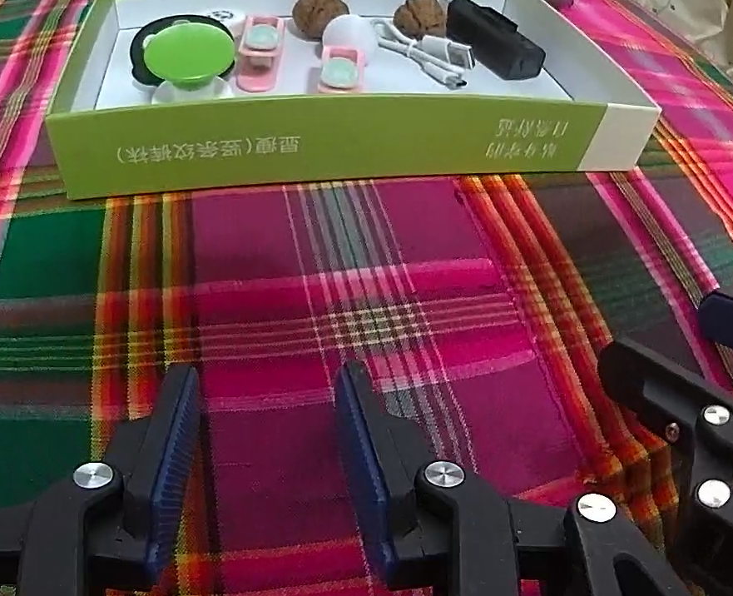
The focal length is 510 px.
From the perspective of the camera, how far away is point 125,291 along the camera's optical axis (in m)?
0.138

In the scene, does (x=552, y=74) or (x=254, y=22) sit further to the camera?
(x=552, y=74)

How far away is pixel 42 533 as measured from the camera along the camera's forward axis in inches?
2.29

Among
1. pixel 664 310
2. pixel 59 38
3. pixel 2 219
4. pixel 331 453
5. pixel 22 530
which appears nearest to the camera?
pixel 22 530

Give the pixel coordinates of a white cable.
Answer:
[424,60]

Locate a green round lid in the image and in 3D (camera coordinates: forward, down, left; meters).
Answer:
(184, 56), at (0.155, -0.084, 0.061)

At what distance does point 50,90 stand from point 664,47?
0.451 metres

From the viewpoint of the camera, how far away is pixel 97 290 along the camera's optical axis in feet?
0.446

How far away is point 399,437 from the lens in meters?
0.095

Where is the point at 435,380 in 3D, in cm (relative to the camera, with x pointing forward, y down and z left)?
(13.8, 2.3, -1.9)

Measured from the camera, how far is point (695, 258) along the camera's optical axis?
0.188 m

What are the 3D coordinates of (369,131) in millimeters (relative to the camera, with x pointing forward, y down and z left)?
(160, -53, -2)

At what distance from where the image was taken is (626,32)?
0.344 meters

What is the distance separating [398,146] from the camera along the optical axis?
16.8cm

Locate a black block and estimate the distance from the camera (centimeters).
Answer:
(496, 47), 23.1 centimeters

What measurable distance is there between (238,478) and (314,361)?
3.7 cm

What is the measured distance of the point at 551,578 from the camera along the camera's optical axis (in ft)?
0.241

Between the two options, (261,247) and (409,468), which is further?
(261,247)

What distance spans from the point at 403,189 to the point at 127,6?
183 mm

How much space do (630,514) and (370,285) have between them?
0.340 ft
